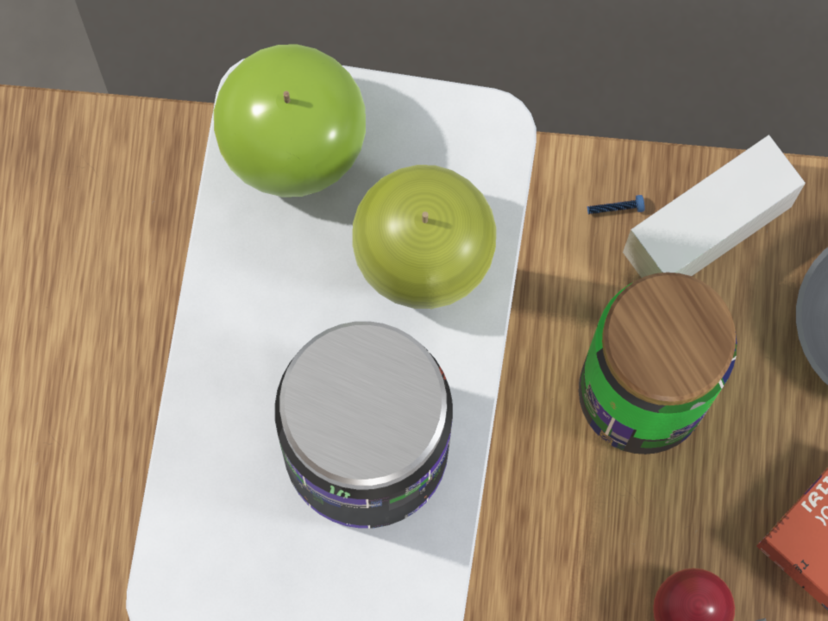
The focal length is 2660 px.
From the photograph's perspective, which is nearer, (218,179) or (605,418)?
(218,179)

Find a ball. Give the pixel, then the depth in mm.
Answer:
(693, 598), 1382 mm

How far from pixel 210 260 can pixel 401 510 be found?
150 mm

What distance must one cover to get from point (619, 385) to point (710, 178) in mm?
162

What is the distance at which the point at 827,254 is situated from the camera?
4.717 ft

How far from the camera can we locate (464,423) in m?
1.17

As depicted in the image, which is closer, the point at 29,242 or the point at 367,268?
the point at 367,268

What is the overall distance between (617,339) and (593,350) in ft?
0.11

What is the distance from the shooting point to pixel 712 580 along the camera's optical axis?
54.73 inches

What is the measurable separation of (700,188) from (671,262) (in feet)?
0.14

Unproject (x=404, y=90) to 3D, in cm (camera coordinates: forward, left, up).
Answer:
(120.2, 0.4, 9.9)

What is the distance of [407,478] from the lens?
1.07 meters

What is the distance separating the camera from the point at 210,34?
2.09 m

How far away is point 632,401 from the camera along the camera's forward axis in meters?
1.31

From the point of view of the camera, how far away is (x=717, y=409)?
1.45 metres

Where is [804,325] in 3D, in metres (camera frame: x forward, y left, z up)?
(1.434, -0.210, -0.008)

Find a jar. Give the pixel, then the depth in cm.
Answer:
(656,362), 129.8 cm

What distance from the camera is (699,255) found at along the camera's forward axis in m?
1.41

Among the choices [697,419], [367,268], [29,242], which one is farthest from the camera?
[29,242]
